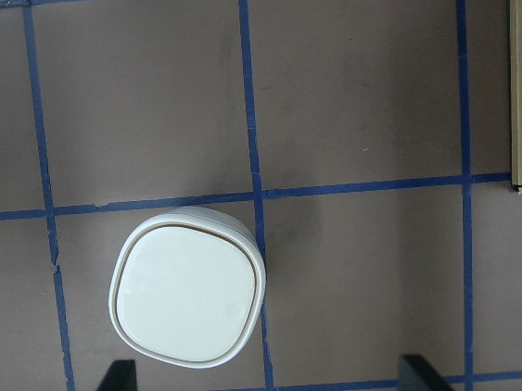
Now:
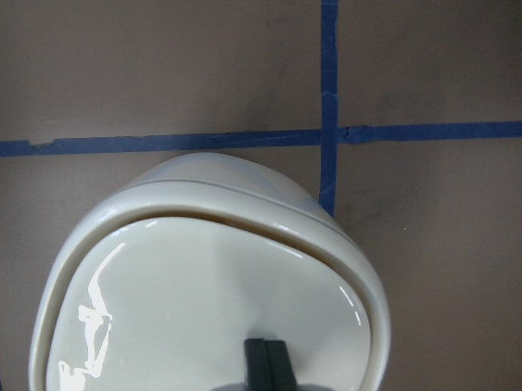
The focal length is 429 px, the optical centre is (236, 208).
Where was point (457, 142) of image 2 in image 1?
[328, 195]
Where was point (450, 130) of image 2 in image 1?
[322, 189]
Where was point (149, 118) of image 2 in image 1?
[160, 189]
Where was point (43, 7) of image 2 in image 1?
[105, 136]
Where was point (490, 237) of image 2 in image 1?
[355, 248]
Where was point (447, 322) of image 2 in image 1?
[338, 302]
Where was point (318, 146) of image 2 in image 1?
[252, 201]
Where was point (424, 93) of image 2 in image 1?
[306, 170]
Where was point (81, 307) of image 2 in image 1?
[135, 267]
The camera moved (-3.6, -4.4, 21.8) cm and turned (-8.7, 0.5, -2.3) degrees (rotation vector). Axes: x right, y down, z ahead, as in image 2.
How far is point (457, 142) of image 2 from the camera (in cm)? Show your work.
In image 1: (328, 195)
Lens distortion: small
Without the rotation = (328, 195) rotated by (8.7, -0.5, 2.3) degrees = (327, 133)
Shift in x = 327 - 457 = -130 px
Pixels from centre = 327 - 236 = 91 px
Depth = (focal length × move right - pixels from centre × move ahead) / shift = (429 × (-3.6) - 91 × 21.8) / (-130) = (-1544.4 - 1983.8) / (-130) = -3528.2 / (-130) = 27.1 cm
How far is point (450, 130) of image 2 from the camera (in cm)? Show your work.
In image 1: (322, 189)
Lens distortion: small
Without the rotation = (322, 189) rotated by (8.7, -0.5, 2.3) degrees = (322, 126)
Shift in x = 322 - 450 = -128 px
Pixels from centre = 322 - 236 = 86 px
Depth = (focal length × move right - pixels from centre × move ahead) / shift = (429 × (-3.6) - 86 × 21.8) / (-128) = (-1544.4 - 1874.8) / (-128) = -3419.2 / (-128) = 26.7 cm
